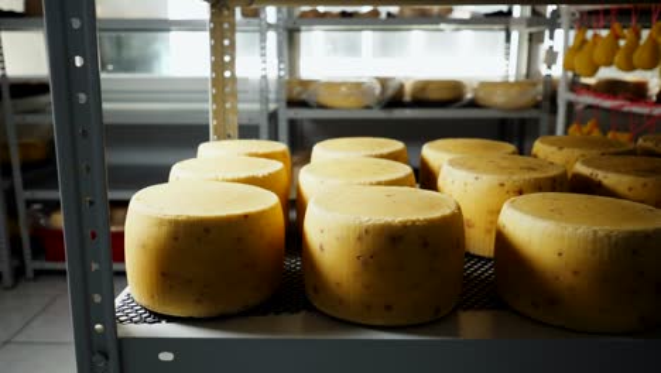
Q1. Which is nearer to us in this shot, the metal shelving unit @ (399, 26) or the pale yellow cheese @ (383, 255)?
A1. Pretty sure it's the pale yellow cheese.

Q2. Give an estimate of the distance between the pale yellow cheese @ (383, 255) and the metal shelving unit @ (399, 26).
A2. approx 173 cm

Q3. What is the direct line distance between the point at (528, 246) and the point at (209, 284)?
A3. Around 47 cm.

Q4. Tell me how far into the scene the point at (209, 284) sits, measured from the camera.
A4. The depth is 123 cm.

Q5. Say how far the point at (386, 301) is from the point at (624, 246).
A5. Looks like 35 cm.

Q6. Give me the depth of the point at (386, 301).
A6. The point at (386, 301) sits about 122 cm away.

